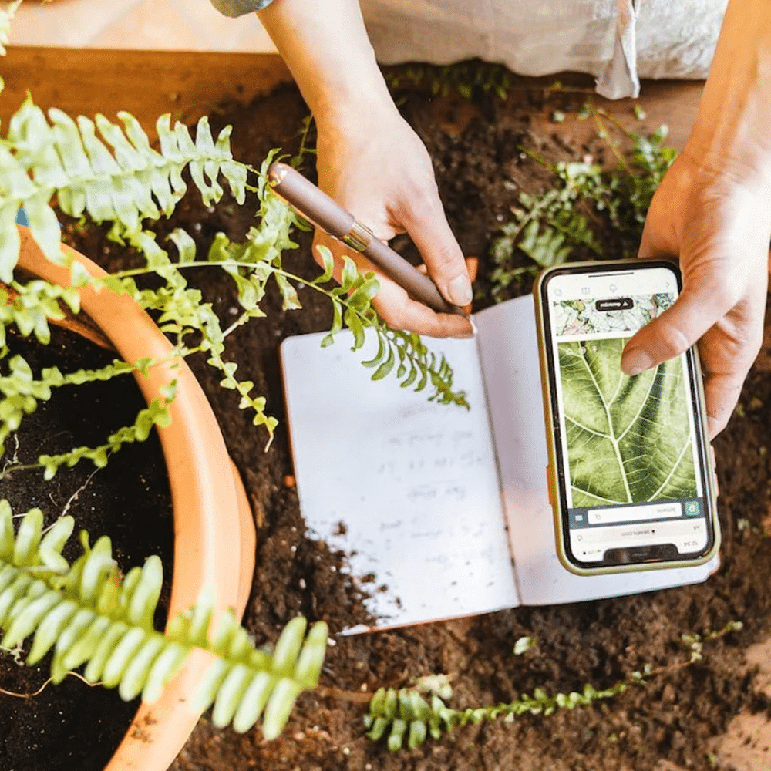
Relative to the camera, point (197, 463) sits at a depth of 51.0 cm.
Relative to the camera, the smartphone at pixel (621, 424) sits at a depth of 58.1 cm.
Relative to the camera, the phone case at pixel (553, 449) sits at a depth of 57.8 cm.
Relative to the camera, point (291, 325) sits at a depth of 67.8 cm.
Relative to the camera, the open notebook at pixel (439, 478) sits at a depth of 66.1 cm.
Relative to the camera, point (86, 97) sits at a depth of 71.1 cm.
